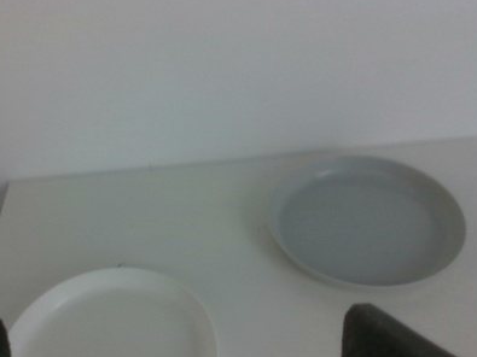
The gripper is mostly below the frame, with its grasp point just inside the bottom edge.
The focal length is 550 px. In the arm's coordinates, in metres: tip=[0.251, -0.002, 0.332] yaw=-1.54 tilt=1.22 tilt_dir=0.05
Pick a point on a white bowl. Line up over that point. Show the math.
White bowl: pixel (110, 349)
Going straight down, the gripper lands: below the image
Gap right in the image ≈ -0.080 m
Gap up in the image ≈ 0.211 m
Image right, in the arm's axes = (cos(yaw), sin(yaw)) = (cos(-1.54), sin(-1.54)) = (0.031, -1.000)
Image up, in the arm's axes = (-sin(yaw), cos(yaw)) = (1.000, 0.031)
Move = gap right × image right + gap up × image up = -0.080 × (0.031, -1.000) + 0.211 × (1.000, 0.031) = (0.209, 0.087) m
New position = tip + move = (0.251, -0.002) + (0.209, 0.087) = (0.460, 0.085) m
Distance to move = √(0.209² + 0.087²) = 0.226 m
Lined up to begin with (within 0.02 m)? 0.226 ≥ 0.02, so no
